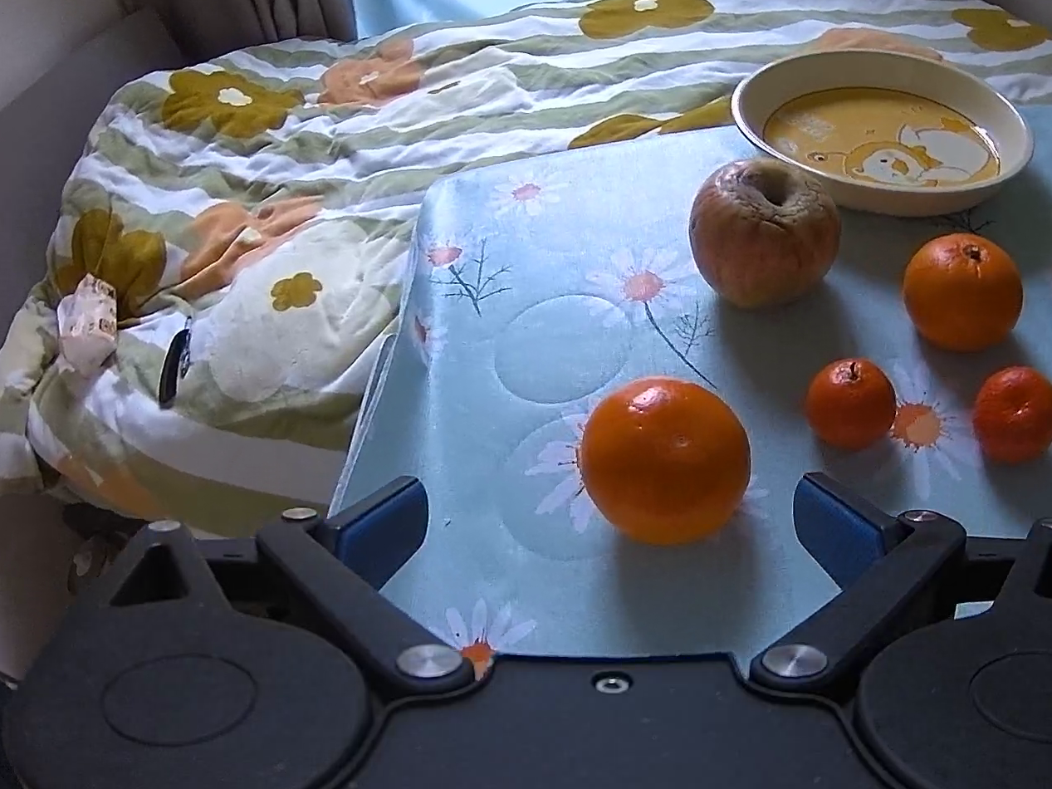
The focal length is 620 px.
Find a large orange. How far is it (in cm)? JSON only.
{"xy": [665, 454], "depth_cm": 19.9}
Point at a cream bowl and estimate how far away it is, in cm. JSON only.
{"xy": [799, 75], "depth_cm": 41.6}
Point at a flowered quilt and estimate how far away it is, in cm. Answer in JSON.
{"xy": [246, 195], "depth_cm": 89.8}
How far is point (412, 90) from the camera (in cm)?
108.0
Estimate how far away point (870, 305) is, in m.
0.287
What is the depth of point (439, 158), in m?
0.863
